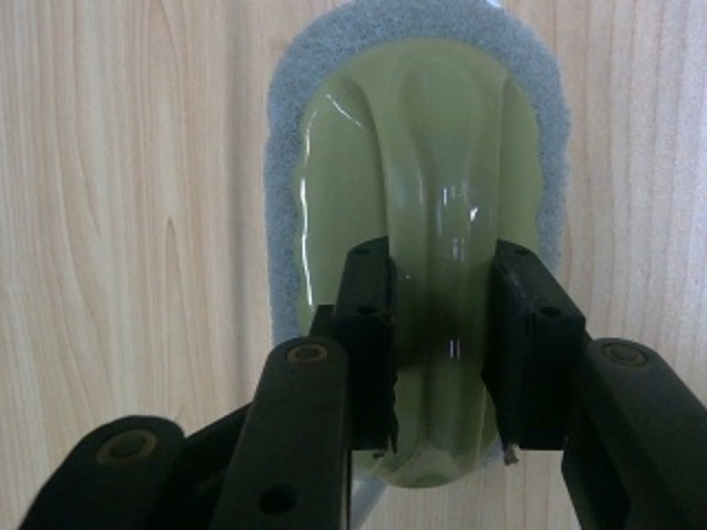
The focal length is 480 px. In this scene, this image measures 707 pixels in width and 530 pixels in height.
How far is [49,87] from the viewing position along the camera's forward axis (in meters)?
0.247

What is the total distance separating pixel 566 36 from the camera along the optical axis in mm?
148

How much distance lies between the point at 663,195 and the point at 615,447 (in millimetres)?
116

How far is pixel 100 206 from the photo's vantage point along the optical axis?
0.805ft

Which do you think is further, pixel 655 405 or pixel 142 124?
pixel 142 124

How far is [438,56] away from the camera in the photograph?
98 millimetres

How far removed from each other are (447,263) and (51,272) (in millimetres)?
250

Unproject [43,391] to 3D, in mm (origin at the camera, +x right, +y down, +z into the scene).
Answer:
(-178, 73, 289)

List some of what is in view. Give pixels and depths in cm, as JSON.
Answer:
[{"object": "wooden table", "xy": [89, 221], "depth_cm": 25.0}, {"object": "pale green scrubber", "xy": [420, 142], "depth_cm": 9.5}]

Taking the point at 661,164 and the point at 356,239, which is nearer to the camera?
the point at 356,239

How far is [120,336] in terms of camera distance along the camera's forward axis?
0.255 metres

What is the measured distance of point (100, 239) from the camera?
0.249 metres

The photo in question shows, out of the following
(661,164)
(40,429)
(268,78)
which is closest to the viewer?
(661,164)

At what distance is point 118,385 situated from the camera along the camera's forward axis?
0.262 meters

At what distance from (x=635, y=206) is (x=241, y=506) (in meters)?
0.148

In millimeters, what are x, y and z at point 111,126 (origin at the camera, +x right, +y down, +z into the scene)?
(-113, -65, 234)

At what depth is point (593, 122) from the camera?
0.148 metres

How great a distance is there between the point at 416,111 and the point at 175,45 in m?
0.159
